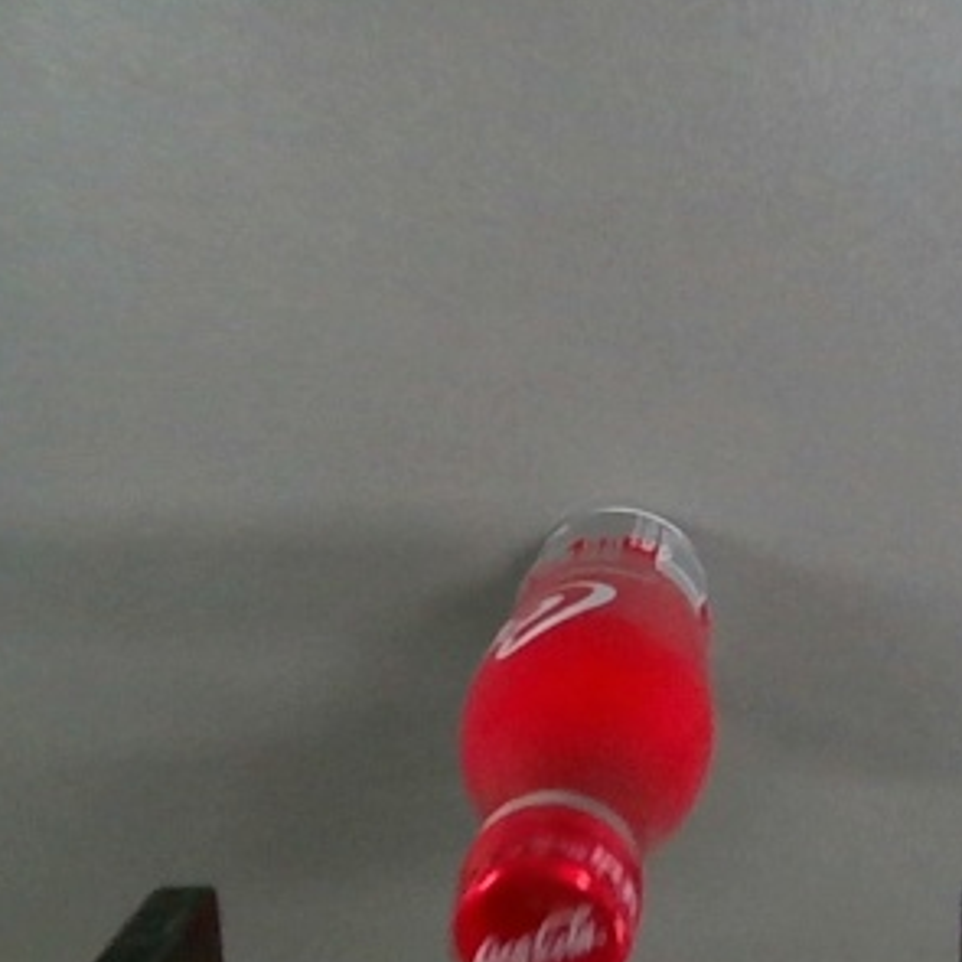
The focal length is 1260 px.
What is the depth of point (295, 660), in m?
0.355
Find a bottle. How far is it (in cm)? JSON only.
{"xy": [588, 722], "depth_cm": 21.6}
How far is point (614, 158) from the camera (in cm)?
33.1
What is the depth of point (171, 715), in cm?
35.9
